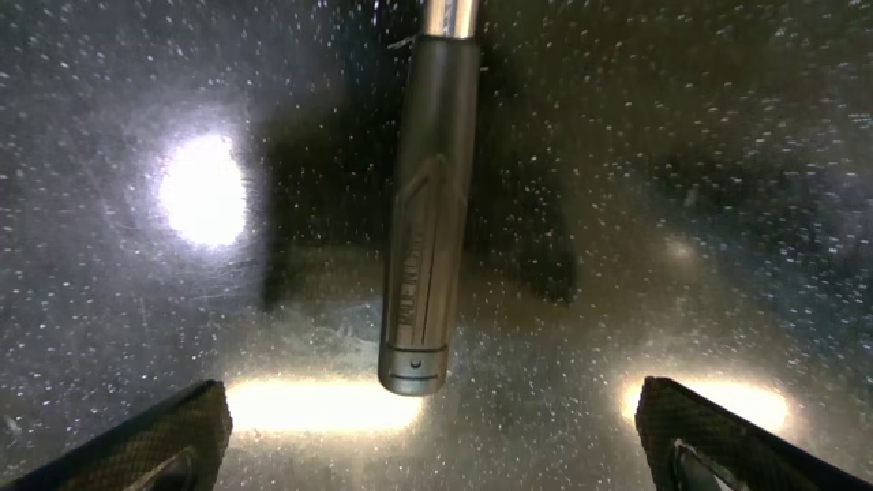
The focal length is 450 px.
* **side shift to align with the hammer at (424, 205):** left 0.002 metres
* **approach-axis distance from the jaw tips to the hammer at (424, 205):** 0.008 metres
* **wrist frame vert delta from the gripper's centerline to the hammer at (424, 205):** up 0.040 metres
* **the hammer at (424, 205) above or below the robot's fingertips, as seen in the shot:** above
